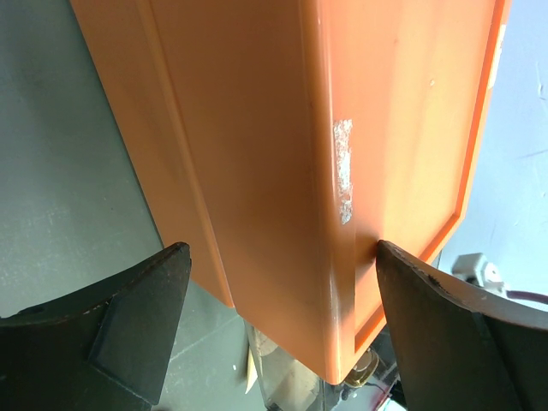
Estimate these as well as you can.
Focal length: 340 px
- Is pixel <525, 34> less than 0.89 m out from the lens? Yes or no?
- Yes
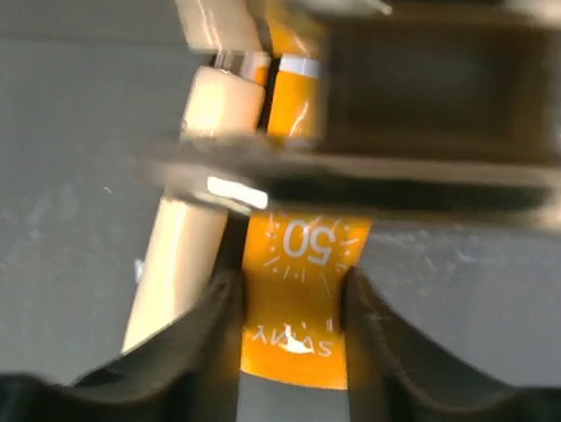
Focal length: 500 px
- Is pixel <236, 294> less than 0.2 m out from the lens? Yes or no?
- Yes
